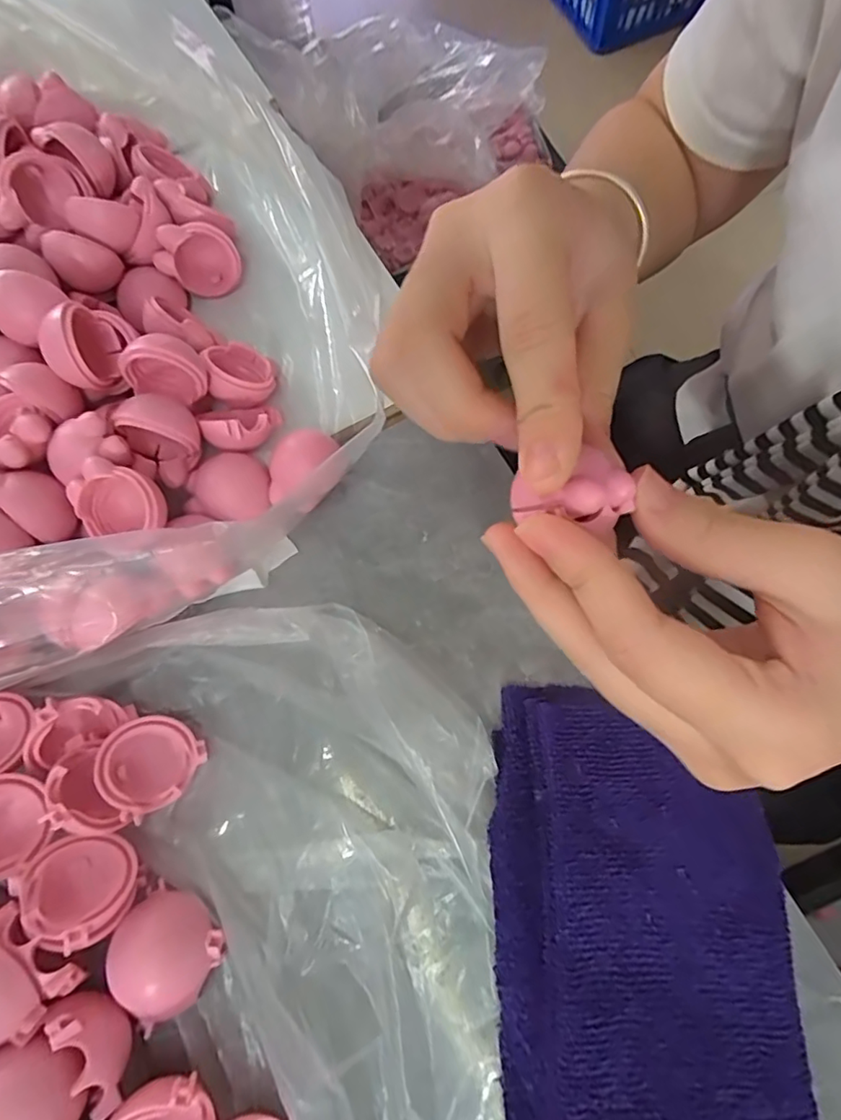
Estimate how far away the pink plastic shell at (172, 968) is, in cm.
16.7
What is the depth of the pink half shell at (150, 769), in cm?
18.4
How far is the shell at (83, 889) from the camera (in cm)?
16.7
